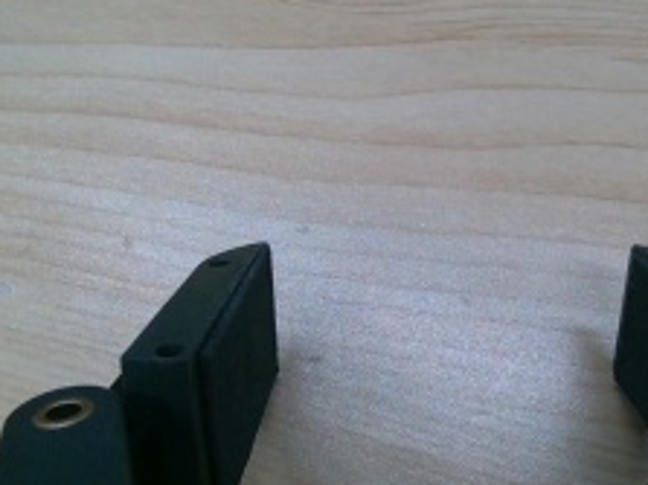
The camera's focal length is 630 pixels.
depth of the point at (33, 320): 117 mm
the point at (504, 94) depth estimate: 136 mm
3D dist the point at (117, 30) to the point at (175, 300): 101 mm
more remote of the point at (594, 33) and the point at (175, 300): The point at (594, 33)
